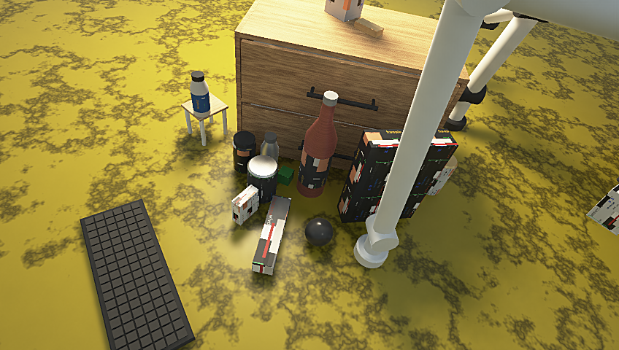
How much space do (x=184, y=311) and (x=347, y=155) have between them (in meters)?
0.520

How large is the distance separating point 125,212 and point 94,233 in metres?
0.073

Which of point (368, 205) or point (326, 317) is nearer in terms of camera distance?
point (326, 317)

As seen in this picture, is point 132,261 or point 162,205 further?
point 162,205

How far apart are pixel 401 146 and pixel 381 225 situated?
0.210 meters

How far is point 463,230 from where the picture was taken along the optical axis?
0.873 m

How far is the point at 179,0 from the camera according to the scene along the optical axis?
153.8cm

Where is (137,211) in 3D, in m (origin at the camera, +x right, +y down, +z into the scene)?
(-0.396, 0.083, 0.754)

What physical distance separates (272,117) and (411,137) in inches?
17.54

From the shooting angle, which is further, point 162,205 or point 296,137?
point 296,137

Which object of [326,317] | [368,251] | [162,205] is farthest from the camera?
[162,205]

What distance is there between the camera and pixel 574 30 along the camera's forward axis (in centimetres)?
204.0

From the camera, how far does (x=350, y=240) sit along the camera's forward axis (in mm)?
802

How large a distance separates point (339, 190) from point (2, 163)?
0.849 meters

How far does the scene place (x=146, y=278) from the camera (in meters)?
0.657

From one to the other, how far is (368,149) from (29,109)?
974mm

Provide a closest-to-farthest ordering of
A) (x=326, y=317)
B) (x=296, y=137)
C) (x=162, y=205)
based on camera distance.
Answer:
(x=326, y=317) → (x=162, y=205) → (x=296, y=137)

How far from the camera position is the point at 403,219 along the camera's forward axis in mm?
870

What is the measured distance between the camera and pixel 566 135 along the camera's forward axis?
1249mm

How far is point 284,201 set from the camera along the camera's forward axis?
0.803m

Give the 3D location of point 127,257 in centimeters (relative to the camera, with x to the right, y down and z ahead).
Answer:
(-38.0, 17.1, 68.3)

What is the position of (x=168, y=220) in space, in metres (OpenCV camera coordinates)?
(-0.332, 0.107, 0.768)

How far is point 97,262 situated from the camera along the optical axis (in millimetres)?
663
